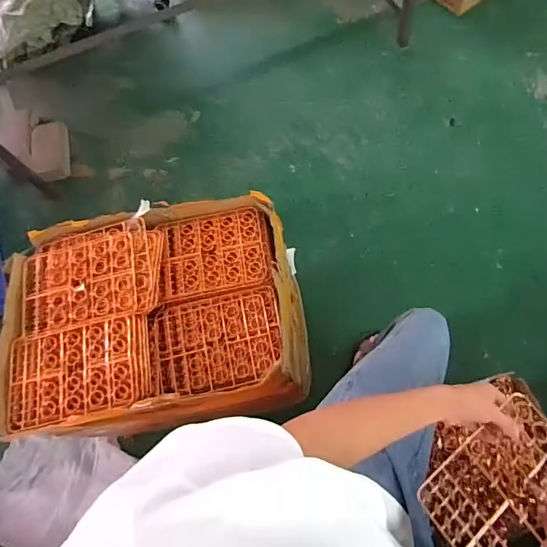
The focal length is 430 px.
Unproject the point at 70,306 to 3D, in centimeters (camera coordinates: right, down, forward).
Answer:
(-37.7, 5.8, 84.8)

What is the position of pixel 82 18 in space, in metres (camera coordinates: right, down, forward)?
(-0.684, -0.924, 1.546)

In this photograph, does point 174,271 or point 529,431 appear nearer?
point 529,431

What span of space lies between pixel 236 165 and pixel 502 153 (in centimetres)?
90.3

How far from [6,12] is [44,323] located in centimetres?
115.4

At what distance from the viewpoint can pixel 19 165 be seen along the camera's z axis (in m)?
1.333

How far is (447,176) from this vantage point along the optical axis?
1309mm

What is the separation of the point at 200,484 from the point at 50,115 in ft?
5.249

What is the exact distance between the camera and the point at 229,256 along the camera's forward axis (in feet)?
2.914

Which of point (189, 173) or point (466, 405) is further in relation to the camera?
point (189, 173)

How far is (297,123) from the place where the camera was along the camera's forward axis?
1.436m

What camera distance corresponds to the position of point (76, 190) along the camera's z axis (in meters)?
1.512

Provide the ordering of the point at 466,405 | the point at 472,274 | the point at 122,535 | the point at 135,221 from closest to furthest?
the point at 122,535 < the point at 466,405 < the point at 135,221 < the point at 472,274

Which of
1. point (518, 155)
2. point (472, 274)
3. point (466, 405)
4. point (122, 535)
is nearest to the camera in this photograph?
point (122, 535)

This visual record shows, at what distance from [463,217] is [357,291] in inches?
15.91

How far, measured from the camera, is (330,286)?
1.296 m

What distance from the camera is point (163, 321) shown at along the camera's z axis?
35.21 inches

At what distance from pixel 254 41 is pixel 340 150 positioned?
56.2 cm

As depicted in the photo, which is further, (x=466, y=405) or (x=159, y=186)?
(x=159, y=186)

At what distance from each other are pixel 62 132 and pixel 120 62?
1.018 feet

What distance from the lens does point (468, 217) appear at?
4.155 ft

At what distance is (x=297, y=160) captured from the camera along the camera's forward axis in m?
1.415

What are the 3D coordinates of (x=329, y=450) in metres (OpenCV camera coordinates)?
(0.064, 0.193, 0.483)
